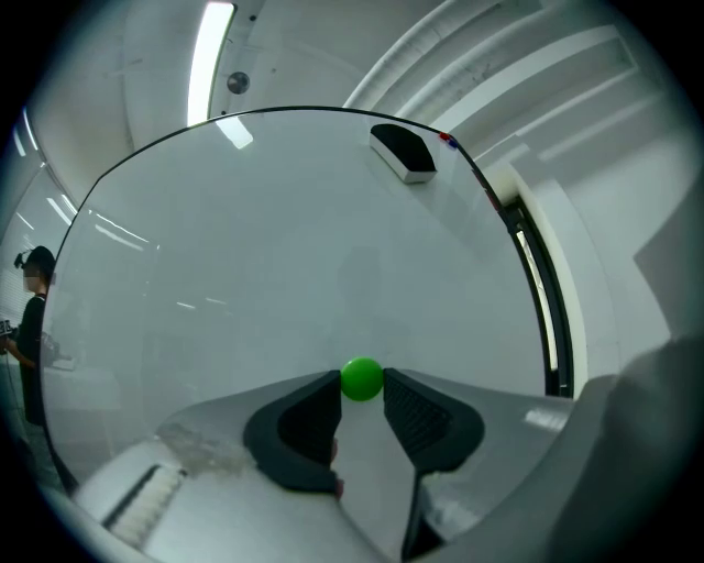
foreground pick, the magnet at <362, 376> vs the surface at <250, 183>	The magnet at <362, 376>.
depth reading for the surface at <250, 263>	5 inches.
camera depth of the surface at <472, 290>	6 inches.
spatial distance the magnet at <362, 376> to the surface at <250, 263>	5 inches.
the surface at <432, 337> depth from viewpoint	5 inches.
